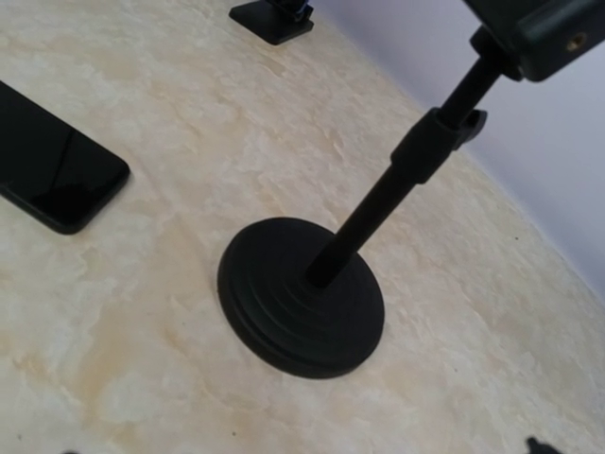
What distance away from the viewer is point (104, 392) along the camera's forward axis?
0.695 feet

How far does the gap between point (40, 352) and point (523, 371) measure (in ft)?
1.13

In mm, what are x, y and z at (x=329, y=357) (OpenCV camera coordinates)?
(18, 73, 268)

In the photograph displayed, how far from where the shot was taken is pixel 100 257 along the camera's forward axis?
25.8cm

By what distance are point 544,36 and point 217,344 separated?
21.2 cm

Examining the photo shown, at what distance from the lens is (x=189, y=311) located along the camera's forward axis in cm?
26.3

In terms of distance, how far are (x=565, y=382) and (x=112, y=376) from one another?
0.36 m

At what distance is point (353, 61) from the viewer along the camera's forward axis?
59.8 centimetres

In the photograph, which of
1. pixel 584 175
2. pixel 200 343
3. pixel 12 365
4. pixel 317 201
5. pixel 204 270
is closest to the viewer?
pixel 12 365

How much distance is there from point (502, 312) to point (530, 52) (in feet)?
1.03

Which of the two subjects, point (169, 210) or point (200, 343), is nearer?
point (200, 343)

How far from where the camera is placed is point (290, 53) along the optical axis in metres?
0.53

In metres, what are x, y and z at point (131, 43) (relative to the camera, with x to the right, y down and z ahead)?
(-0.149, -0.166, 0.405)

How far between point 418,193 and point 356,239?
0.727 feet

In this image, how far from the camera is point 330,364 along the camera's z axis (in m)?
0.27

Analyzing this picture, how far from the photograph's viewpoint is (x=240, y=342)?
0.27 metres

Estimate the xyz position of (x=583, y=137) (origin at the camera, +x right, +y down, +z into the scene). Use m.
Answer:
(0.330, -0.104, 0.503)

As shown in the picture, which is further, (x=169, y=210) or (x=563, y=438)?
(x=563, y=438)

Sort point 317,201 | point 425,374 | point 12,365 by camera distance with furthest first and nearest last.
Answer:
1. point 317,201
2. point 425,374
3. point 12,365

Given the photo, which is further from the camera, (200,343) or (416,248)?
(416,248)

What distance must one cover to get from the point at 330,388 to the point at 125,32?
0.35 m

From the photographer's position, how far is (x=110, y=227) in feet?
0.90

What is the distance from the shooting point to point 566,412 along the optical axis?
13.88 inches
